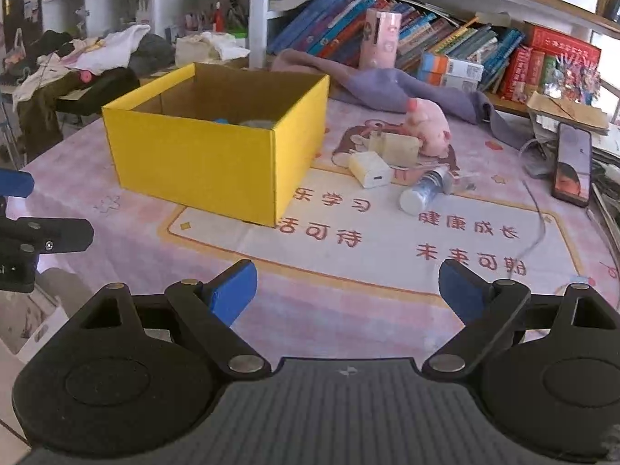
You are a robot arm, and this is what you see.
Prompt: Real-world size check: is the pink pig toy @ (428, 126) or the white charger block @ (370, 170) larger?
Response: pink pig toy

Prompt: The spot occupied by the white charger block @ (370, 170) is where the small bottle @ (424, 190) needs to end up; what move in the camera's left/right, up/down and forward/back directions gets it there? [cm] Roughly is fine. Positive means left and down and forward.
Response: (+6, -3, +4)

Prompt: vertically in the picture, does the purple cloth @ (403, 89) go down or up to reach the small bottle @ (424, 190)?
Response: down

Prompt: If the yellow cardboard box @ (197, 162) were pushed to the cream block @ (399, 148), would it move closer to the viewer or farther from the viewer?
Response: farther

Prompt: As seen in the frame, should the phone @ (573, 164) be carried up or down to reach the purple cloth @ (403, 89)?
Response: up

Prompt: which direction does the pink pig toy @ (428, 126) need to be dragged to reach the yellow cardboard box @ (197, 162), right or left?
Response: left

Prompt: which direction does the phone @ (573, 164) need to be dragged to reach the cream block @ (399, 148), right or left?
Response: left

